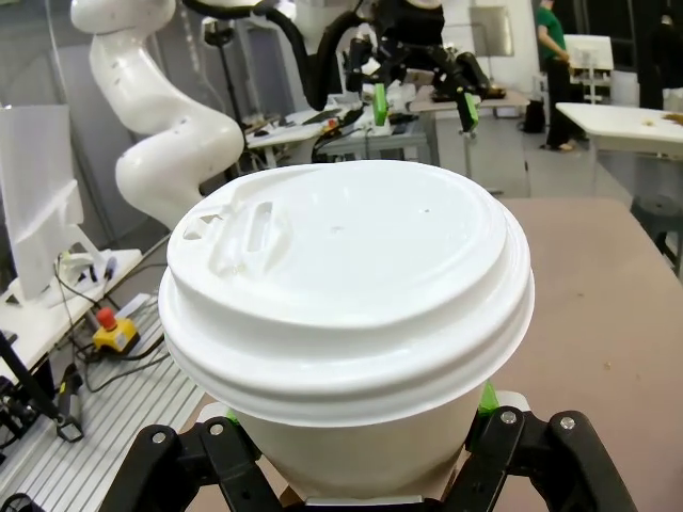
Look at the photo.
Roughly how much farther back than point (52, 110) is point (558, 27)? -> around 214 cm
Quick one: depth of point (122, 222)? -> around 334 cm
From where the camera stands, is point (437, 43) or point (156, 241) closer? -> point (437, 43)
